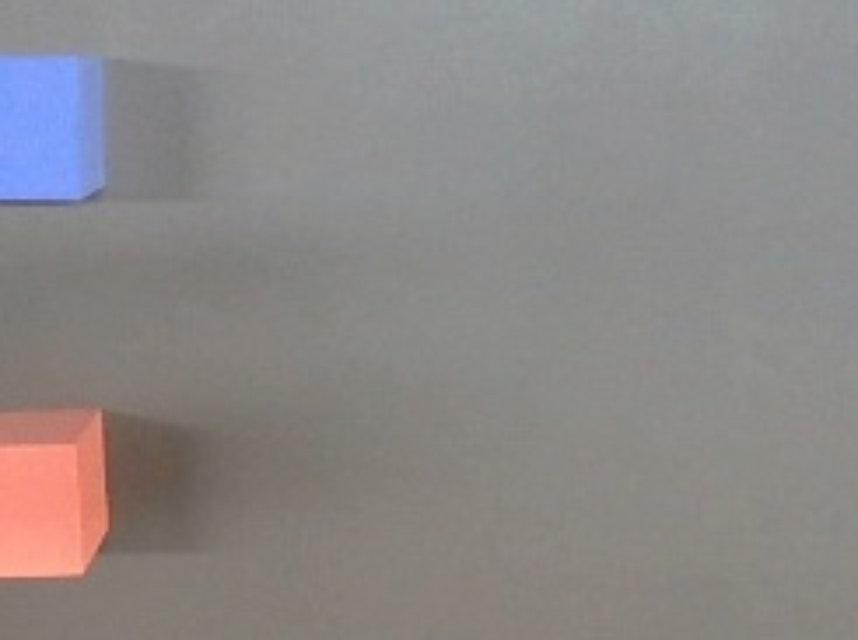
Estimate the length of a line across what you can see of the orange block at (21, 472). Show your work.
Real size ≈ 7.2 cm
Endpoints: (21, 414), (21, 575)
Apparent size = 575 - 414 = 161 px
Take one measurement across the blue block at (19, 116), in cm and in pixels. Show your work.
Real size ≈ 6.0 cm
Endpoints: (19, 57), (19, 201)
Apparent size = 201 - 57 = 144 px
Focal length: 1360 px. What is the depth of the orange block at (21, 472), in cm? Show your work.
Distance from the camera = focal length × real size / apparent size = 1360 × 7.2 / 161 = 60.8 cm
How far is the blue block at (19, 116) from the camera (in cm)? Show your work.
Distance from the camera = focal length × real size / apparent size = 1360 × 6.0 / 144 = 56.7 cm
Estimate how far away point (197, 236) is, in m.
0.638
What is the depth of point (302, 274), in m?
0.642
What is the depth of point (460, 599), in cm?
67.0
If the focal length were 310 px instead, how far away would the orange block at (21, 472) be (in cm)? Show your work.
Distance from the camera = focal length × real size / apparent size = 310 × 7.2 / 161 = 13.9 cm
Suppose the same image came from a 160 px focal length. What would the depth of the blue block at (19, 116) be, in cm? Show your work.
Distance from the camera = focal length × real size / apparent size = 160 × 6.0 / 144 = 6.7 cm
